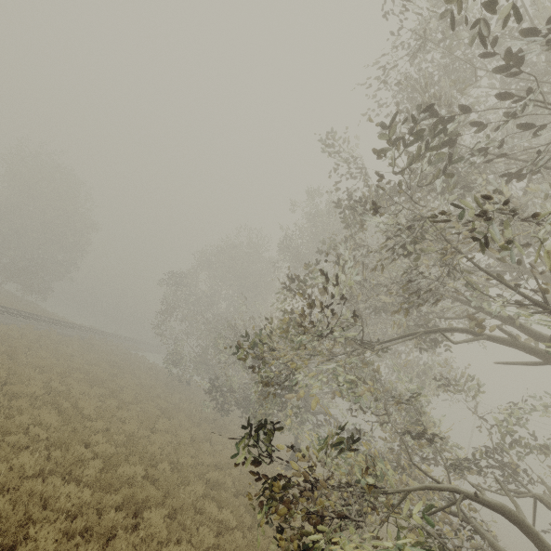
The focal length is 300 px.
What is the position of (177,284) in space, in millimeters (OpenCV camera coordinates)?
(-9186, 896, 27497)

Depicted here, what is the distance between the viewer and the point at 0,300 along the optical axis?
27187 millimetres

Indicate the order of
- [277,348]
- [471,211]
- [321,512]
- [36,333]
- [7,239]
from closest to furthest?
[471,211], [321,512], [277,348], [36,333], [7,239]

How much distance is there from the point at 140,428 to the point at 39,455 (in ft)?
18.8

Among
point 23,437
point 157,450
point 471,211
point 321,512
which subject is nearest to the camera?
point 471,211

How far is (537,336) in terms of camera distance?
20.2 feet

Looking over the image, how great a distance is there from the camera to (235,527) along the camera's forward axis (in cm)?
890

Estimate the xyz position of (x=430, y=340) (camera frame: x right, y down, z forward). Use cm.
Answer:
(454, 192, 879)

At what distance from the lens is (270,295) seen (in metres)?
30.3

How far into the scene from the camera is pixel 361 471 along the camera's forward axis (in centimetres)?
501

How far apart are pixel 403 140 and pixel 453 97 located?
295 centimetres

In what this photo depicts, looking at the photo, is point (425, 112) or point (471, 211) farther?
point (425, 112)

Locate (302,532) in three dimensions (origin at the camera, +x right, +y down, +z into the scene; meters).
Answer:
(0.40, 3.82, 4.35)

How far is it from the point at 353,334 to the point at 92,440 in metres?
8.87

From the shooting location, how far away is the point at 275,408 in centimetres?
1242

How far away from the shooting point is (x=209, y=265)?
3152cm

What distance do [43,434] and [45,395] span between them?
2.88 meters

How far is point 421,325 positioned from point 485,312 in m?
2.06

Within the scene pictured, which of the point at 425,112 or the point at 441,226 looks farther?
the point at 441,226

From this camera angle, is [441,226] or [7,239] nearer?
[441,226]

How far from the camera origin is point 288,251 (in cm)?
1979

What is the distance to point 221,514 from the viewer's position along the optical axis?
8.36m
